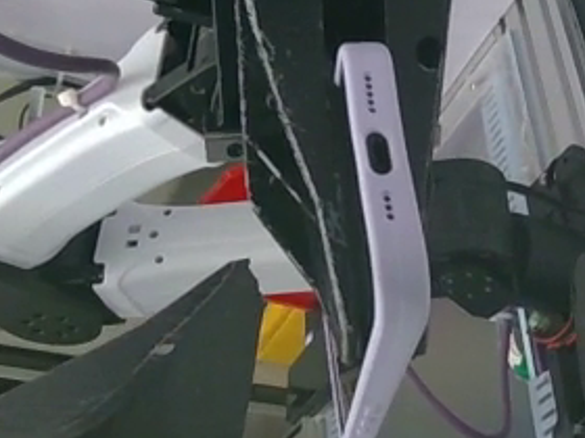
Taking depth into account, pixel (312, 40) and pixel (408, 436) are 60.5 cm apart.
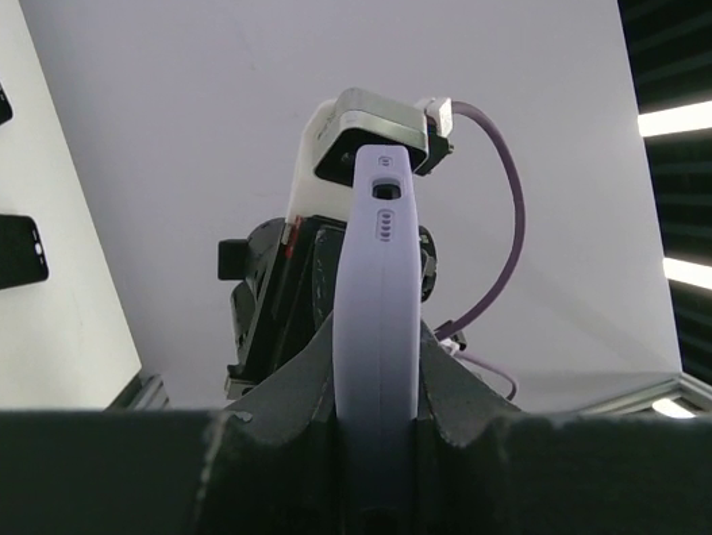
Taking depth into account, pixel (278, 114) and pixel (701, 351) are 235.8 cm apart.
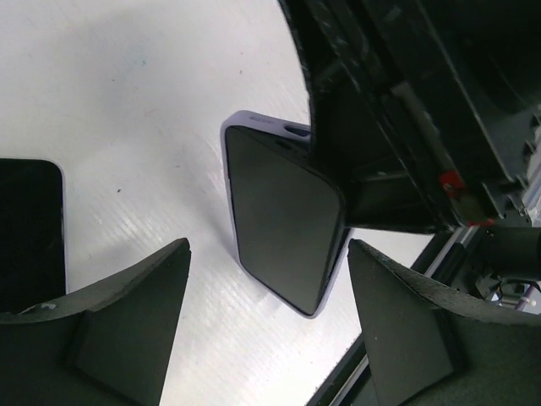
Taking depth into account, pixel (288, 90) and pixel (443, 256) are 24.4 cm apart.
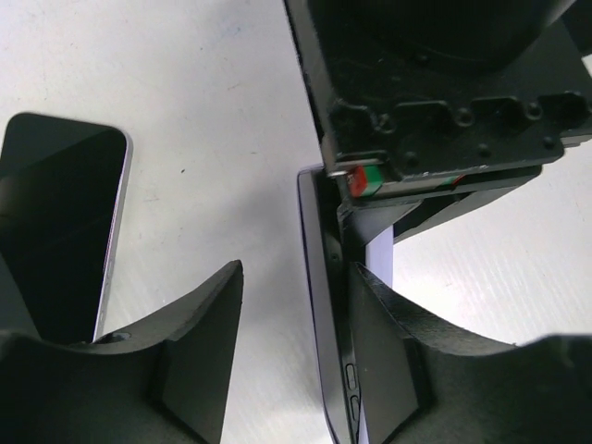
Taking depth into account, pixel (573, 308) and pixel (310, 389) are 16.7 cm apart.
